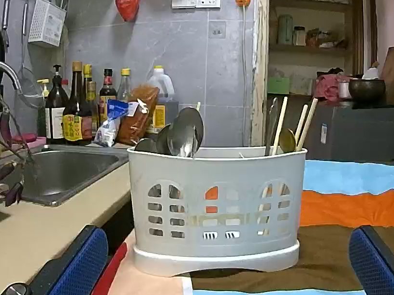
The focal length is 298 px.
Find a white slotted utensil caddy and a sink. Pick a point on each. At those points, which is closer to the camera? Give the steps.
White slotted utensil caddy: pixel (215, 205), depth ≈ 27.8 cm
Sink: pixel (63, 169), depth ≈ 80.6 cm
Depths: 27.8 < 80.6
Closer: white slotted utensil caddy
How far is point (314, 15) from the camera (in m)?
2.174
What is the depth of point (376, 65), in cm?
189.1
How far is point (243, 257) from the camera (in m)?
0.290
